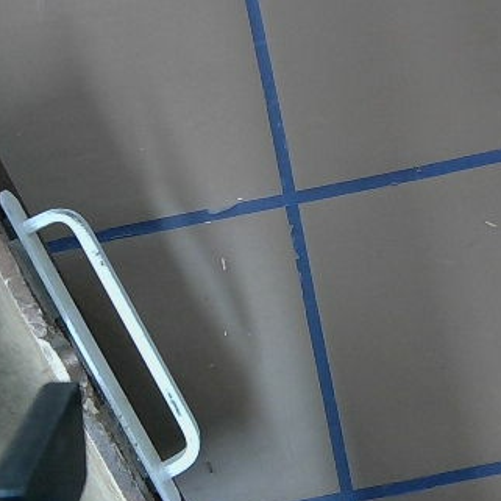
Any idea how wide the white handle is? Use centimeters.

4.0 centimetres.

Tell me the actual length of the white handle. Use centimeters.

16.6 centimetres.

Estimate the camera's range to the white handle. Use centimeters.

40.8 centimetres.

